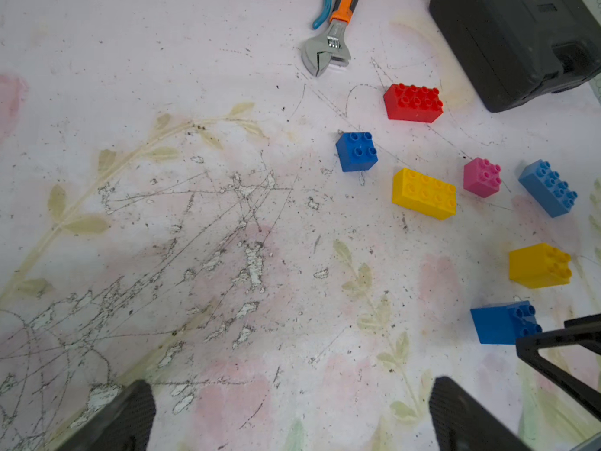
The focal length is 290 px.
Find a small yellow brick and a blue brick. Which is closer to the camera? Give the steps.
Small yellow brick: pixel (423, 193), depth: about 29.5 cm
Blue brick: pixel (541, 181), depth: about 36.2 cm
Depths: 29.5 < 36.2
Closer: small yellow brick
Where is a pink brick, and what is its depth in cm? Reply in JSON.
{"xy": [481, 179], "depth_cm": 33.0}
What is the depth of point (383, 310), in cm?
26.8
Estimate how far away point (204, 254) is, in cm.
23.7
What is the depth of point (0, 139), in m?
0.22
